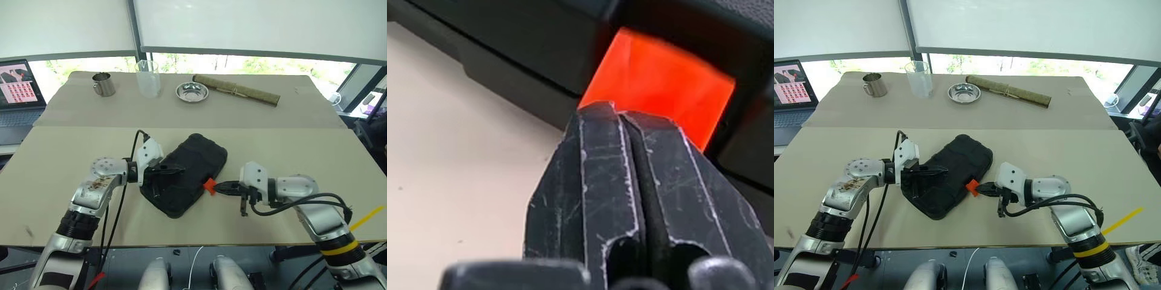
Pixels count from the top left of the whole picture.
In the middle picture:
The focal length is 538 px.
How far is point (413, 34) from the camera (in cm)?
17.3
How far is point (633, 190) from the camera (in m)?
0.069
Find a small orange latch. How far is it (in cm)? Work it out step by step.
Pixel: (662, 80)
Endpoints: (598, 65), (723, 110)
Apparent size = sqrt((723 - 598)^2 + (110 - 65)^2) = 133 px
Physical size ≈ 2.8 cm
Depth = focal length * physical size / apparent size = 538 * 2.8 / 133 = 11.3 cm
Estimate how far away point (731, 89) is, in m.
0.115
